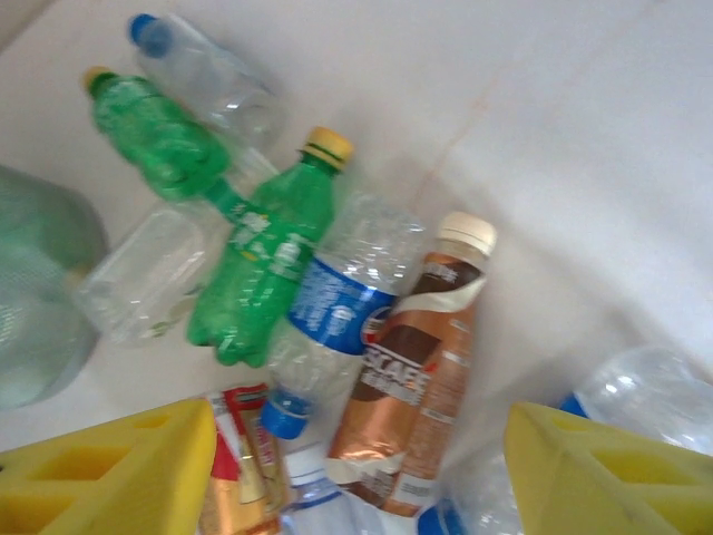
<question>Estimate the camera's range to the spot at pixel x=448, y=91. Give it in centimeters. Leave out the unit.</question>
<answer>29.3</answer>
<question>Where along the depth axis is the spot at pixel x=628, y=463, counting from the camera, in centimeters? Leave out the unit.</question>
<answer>7.1</answer>
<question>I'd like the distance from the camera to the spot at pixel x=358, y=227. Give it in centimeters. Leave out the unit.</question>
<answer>24.4</answer>
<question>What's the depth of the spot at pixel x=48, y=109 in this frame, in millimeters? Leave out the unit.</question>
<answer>455</answer>
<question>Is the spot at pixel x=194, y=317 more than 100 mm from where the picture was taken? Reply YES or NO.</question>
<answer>YES</answer>
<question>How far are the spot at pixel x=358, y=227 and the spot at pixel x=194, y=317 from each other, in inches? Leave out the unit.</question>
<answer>4.8</answer>
